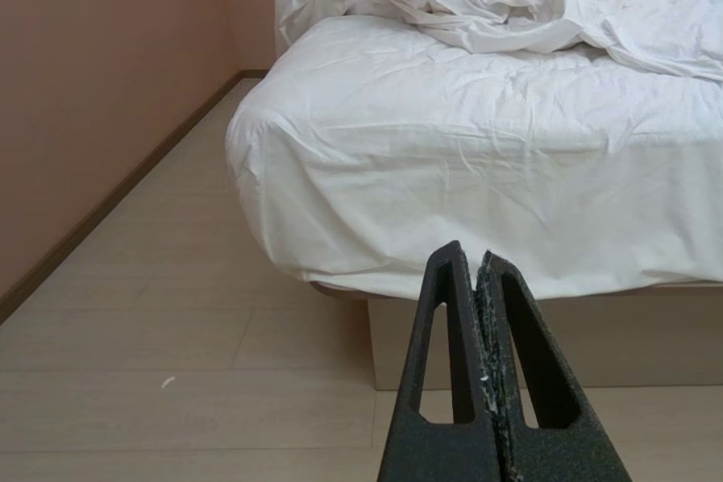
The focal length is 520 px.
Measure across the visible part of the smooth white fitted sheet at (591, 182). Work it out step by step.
True span ~ 37.6 cm
Edges: (580, 294), (604, 55)
Span in pixels = sqrt((604 - 580)**2 + (294 - 55)**2) = 240 px
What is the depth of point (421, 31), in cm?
95.2
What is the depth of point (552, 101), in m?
0.694
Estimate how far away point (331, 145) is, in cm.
68.1
